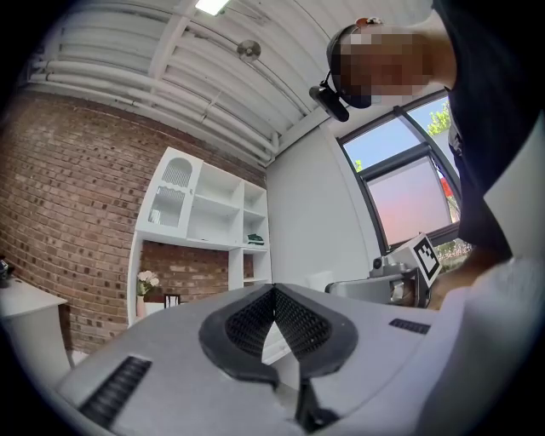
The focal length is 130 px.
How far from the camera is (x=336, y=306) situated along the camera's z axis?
0.198 ft

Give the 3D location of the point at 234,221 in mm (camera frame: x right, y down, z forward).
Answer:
(-380, 29, 1161)

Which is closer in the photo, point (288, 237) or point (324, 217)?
point (324, 217)

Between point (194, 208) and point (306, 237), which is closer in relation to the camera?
point (194, 208)

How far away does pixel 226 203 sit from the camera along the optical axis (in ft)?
3.450

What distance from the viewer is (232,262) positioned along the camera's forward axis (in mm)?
1076

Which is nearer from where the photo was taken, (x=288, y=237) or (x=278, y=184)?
(x=288, y=237)

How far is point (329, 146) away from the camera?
1389 millimetres

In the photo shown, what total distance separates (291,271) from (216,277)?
0.768 metres

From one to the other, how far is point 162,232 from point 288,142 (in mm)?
1911

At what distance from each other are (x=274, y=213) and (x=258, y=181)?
621mm

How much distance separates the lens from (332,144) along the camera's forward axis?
1345 mm

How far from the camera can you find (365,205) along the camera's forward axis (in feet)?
3.227

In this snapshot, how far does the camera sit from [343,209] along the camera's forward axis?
1123mm

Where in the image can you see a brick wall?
(68, 186)

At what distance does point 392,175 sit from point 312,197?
95.8cm

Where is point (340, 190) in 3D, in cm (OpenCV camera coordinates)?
(64.8, -28.5, 118.8)

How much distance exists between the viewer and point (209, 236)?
108.6cm
